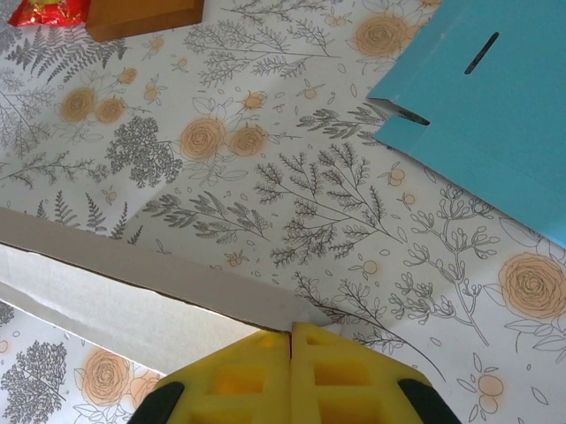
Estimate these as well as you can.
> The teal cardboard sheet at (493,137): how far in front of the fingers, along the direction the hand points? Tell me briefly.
6.0 in forward.
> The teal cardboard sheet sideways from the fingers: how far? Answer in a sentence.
It comes to 5.3 in to the right.
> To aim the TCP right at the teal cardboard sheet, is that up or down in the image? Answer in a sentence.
Shift up.
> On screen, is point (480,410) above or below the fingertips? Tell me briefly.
Point (480,410) appears below the fingertips in the picture.
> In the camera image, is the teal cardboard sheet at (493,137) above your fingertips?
Yes.
